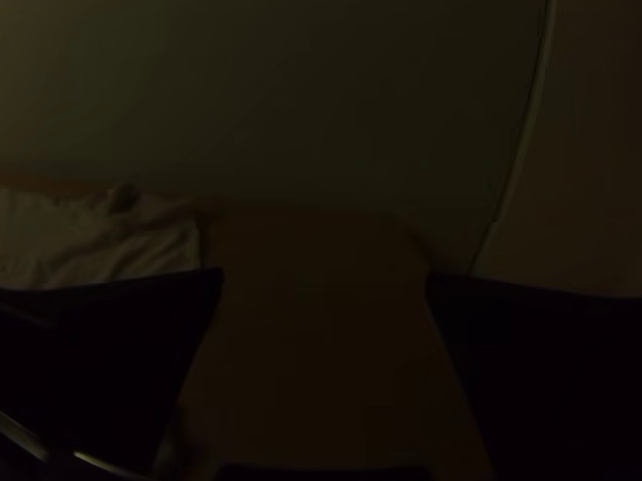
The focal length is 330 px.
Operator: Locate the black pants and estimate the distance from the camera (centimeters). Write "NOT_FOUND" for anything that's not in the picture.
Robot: NOT_FOUND
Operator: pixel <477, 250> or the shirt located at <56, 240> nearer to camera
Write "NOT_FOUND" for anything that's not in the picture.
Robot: The shirt located at <56, 240>
